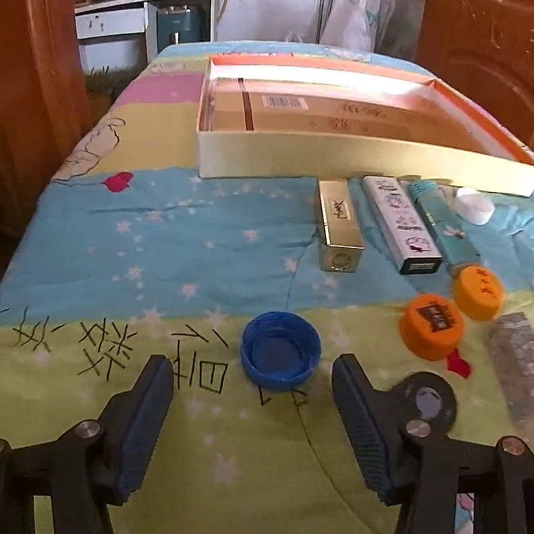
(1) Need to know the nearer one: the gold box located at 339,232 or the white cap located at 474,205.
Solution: the gold box
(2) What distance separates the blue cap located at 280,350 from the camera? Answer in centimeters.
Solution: 13.4 centimeters
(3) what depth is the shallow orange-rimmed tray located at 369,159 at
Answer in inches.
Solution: 8.4 inches
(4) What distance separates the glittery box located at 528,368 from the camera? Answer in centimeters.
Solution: 11.1 centimeters
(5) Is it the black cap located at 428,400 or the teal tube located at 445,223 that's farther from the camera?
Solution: the teal tube
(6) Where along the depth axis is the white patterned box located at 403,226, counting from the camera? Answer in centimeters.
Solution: 18.1 centimeters
